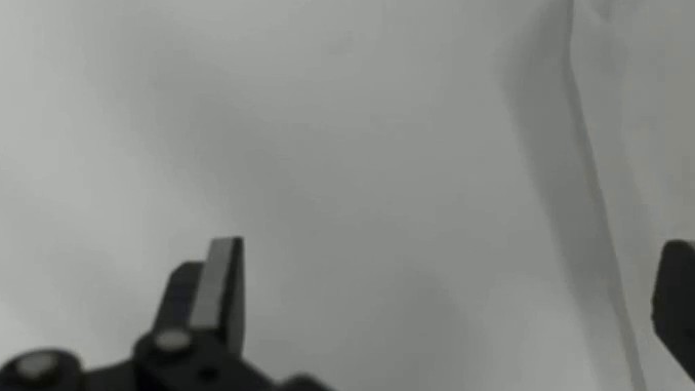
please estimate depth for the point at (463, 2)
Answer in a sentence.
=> It's 21.4 cm away.
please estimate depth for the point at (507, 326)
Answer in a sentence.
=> It's 25.4 cm away.
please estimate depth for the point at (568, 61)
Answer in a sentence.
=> It's 21.8 cm away.
